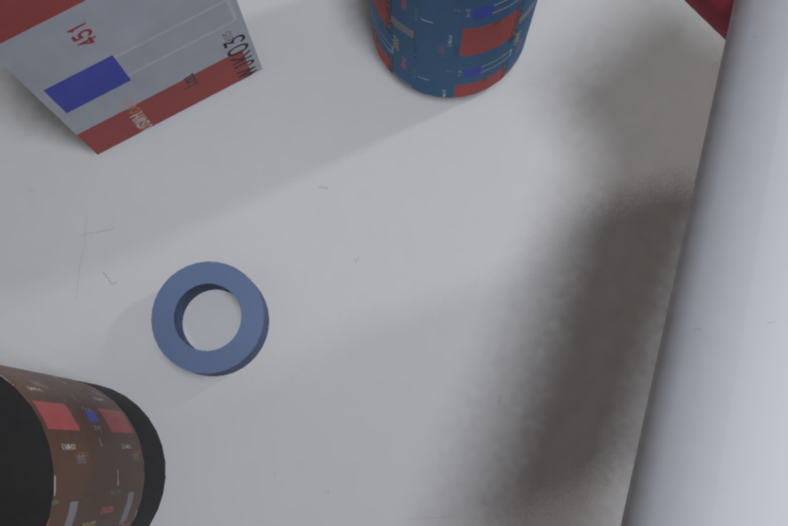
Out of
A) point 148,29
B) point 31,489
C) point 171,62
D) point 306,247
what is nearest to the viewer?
point 31,489

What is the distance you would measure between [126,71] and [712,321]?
31.2 cm

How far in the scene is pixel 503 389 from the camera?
48.3 cm

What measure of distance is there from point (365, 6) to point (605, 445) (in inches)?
9.93

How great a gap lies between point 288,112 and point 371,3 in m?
0.076

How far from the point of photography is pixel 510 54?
0.478 m

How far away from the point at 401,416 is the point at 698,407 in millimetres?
292

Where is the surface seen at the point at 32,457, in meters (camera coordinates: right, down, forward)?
(-0.112, 0.060, 0.309)

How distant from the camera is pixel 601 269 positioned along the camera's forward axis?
49.3 centimetres

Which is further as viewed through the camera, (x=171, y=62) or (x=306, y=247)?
(x=306, y=247)

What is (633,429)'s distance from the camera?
479 mm

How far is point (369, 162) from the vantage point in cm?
50.4

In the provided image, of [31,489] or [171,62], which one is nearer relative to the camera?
[31,489]

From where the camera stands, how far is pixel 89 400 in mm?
405

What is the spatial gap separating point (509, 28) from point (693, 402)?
0.891 feet

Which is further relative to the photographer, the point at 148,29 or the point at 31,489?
the point at 148,29

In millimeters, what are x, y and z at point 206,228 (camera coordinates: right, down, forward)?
(-94, -17, 498)

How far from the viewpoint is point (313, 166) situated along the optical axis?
504 millimetres

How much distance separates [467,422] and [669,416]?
28.1 cm

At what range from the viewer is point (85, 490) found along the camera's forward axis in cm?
35.7

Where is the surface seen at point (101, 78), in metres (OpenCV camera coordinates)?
(-0.128, -0.080, 0.435)

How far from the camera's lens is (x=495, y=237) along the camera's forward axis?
19.53 inches

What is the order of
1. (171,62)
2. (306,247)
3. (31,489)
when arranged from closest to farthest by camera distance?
(31,489)
(171,62)
(306,247)
